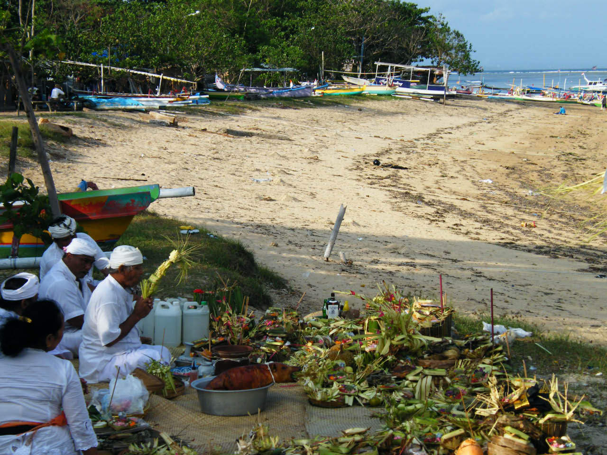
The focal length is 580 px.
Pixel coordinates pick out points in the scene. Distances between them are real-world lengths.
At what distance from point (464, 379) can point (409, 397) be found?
1.71 feet

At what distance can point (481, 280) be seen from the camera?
9.71 meters

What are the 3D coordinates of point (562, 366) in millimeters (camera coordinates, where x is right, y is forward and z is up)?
(2412, 5453, -1298)

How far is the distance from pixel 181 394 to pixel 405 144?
19.5 metres

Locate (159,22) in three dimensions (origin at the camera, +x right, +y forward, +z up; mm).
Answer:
(-7145, 28938, 10125)

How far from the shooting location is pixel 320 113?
2822cm

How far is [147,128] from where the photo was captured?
18.3 metres

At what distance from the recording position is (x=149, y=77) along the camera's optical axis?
27094mm

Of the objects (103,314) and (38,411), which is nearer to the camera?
(38,411)

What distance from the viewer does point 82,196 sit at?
753 cm

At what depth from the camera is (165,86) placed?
30.2m

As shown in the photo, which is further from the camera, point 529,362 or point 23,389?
point 529,362

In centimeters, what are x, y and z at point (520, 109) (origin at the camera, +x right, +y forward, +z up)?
(1704, 4594, 926)

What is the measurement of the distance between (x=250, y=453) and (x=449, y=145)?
2171 cm

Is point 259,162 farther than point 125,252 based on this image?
Yes

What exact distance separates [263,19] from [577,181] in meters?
33.5

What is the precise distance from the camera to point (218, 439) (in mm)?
3799

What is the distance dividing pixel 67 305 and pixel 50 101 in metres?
17.6

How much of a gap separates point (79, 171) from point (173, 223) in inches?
181

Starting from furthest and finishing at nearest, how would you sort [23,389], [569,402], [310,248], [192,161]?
[192,161], [310,248], [569,402], [23,389]

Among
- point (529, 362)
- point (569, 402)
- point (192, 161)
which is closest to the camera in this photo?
point (569, 402)

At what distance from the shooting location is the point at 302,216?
1223 cm

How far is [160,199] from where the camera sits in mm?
11820
